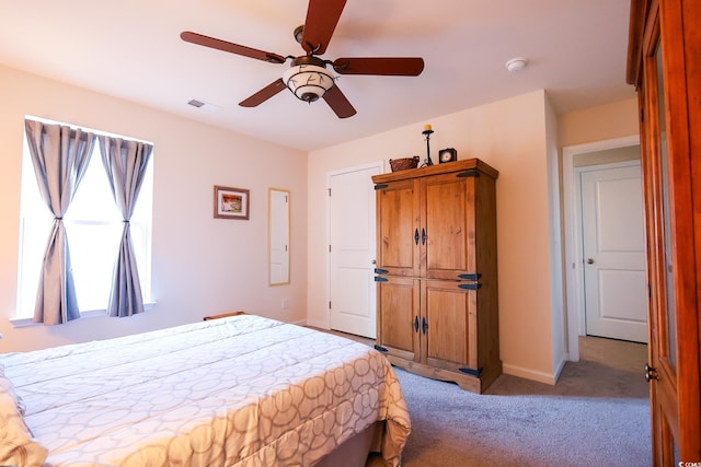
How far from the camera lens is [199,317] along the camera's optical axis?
134 inches

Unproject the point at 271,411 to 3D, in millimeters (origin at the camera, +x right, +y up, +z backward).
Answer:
(-293, -658, -1171)

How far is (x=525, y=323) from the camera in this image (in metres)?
2.82

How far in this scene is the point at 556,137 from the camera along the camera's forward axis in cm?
318

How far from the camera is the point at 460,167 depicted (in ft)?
8.53

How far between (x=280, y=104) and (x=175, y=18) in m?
1.19

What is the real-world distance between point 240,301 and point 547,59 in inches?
147

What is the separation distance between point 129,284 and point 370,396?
2434mm

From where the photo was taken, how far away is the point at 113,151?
2842 millimetres

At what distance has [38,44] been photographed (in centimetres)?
212

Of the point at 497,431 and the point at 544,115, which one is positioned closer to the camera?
the point at 497,431

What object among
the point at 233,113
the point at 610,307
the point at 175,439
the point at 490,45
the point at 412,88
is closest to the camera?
the point at 175,439

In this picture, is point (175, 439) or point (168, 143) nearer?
point (175, 439)

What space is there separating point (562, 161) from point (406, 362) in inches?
100

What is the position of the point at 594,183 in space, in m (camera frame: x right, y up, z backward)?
(3.05, 0.63, -3.97)

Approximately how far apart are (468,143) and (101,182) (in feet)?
11.4

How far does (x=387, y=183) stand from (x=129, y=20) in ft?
7.22

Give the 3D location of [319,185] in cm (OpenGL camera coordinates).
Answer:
(-45, 69, -453)

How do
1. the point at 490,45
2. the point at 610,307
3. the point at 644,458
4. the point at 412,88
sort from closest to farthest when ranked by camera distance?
the point at 644,458 → the point at 490,45 → the point at 412,88 → the point at 610,307

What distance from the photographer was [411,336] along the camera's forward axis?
2.88 meters

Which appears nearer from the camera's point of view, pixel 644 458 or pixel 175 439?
pixel 175 439

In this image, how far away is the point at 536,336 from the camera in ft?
9.04

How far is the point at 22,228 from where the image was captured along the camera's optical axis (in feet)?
8.18
